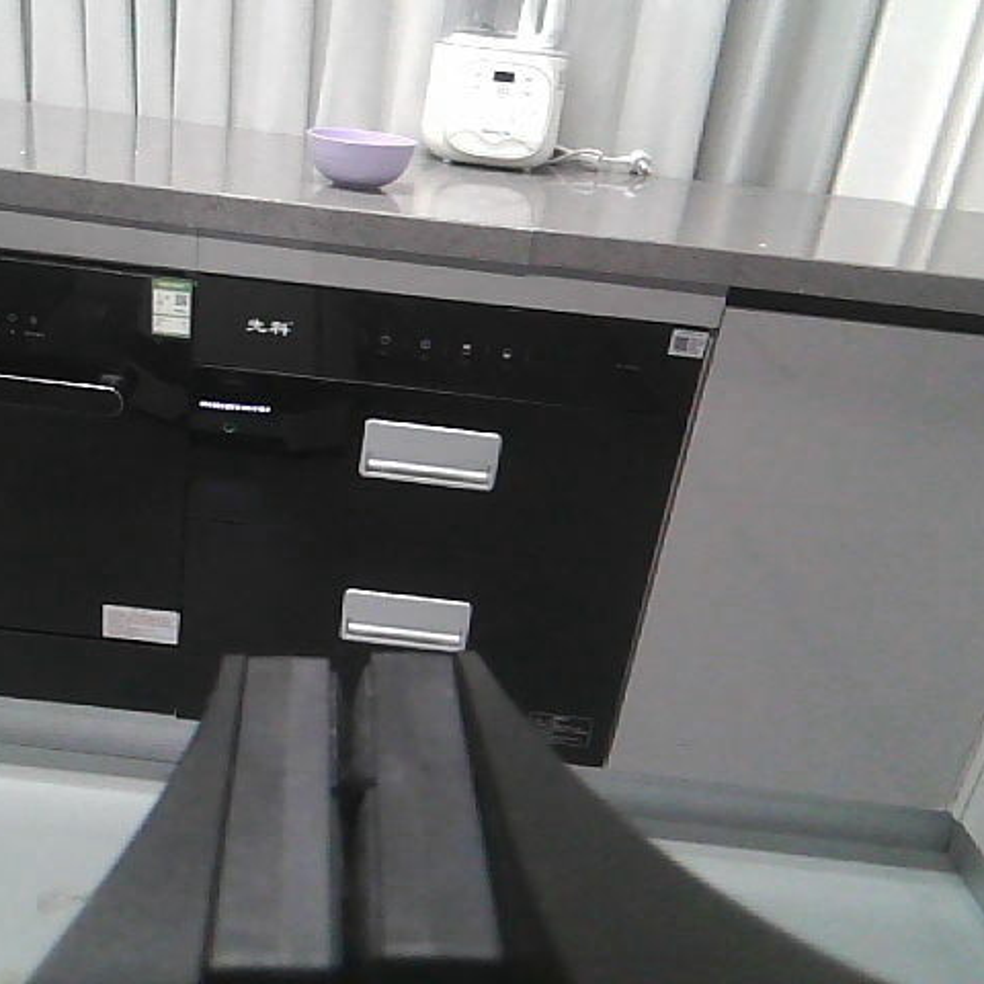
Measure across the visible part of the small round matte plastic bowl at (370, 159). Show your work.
Physical size: about 11.1 cm
Edges: (312, 154), (406, 163)
Apparent size = sqrt((406 - 312)^2 + (163 - 154)^2) = 94 px
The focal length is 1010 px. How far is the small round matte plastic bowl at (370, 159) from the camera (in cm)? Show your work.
Distance from the camera = focal length * physical size / apparent size = 1010 * 11.1 / 94 = 119.3 cm
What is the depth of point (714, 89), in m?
1.640
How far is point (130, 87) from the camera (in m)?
1.661
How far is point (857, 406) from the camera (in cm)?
117.0
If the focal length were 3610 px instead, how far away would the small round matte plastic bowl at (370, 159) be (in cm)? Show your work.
Distance from the camera = focal length * physical size / apparent size = 3610 * 11.1 / 94 = 426.3 cm
